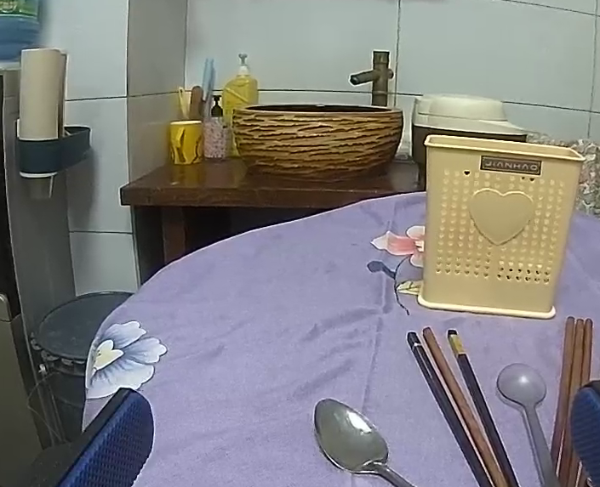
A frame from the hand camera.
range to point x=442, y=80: 1353 millimetres
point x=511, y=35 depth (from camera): 1295 millimetres
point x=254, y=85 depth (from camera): 1351 millimetres
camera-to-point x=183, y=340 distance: 415 millimetres
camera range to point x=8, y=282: 893 millimetres
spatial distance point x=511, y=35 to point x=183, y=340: 1297 millimetres
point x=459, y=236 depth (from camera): 447 millimetres
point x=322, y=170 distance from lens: 1042 millimetres
